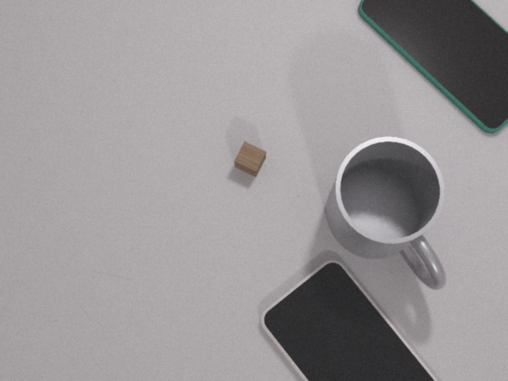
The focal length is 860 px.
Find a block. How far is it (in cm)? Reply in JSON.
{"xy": [250, 159], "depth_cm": 62.8}
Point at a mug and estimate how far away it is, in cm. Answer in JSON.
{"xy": [389, 205], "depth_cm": 63.7}
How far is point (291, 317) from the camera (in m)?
0.616
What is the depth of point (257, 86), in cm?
66.0
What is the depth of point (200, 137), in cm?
65.2
